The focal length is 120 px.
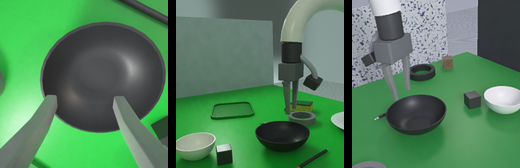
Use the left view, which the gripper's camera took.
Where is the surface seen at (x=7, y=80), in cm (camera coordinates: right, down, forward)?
(-13.1, -0.6, 20.2)

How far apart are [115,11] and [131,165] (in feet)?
1.132

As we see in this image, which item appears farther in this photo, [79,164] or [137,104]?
[79,164]

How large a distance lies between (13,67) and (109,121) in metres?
0.180

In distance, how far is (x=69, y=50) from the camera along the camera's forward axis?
6.15 inches

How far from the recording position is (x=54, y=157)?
298mm

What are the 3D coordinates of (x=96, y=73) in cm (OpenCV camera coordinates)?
(2.0, -1.6, 18.6)

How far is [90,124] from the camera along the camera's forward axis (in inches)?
7.57

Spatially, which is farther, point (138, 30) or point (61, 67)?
point (61, 67)

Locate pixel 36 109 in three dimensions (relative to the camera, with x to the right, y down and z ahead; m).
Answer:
(-0.093, 0.049, 0.229)

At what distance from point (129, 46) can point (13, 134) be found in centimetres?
29.1

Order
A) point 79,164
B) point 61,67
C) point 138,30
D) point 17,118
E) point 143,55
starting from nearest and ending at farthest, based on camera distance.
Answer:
1. point 138,30
2. point 143,55
3. point 61,67
4. point 17,118
5. point 79,164

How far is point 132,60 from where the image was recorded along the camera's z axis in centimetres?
16.5

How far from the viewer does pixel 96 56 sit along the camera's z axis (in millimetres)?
174

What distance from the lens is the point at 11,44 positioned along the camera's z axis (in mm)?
174

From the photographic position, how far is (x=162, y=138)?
0.663ft

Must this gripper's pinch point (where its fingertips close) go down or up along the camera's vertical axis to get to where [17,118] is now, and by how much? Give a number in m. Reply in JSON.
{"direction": "down", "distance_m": 0.057}

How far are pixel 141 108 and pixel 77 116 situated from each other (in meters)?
0.099

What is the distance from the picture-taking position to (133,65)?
0.555 feet

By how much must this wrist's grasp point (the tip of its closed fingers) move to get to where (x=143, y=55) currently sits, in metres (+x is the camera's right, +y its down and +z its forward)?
(0.074, -0.050, 0.055)

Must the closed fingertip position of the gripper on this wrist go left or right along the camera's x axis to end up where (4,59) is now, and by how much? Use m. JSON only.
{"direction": "left", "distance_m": 0.126}

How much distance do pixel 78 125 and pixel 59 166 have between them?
0.698 ft

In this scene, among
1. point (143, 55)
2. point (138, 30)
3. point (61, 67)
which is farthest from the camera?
point (61, 67)

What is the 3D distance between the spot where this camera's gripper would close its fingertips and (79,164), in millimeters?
290

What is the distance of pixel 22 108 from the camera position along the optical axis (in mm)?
229

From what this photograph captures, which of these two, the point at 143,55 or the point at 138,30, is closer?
the point at 138,30

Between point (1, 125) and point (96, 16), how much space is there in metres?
0.279
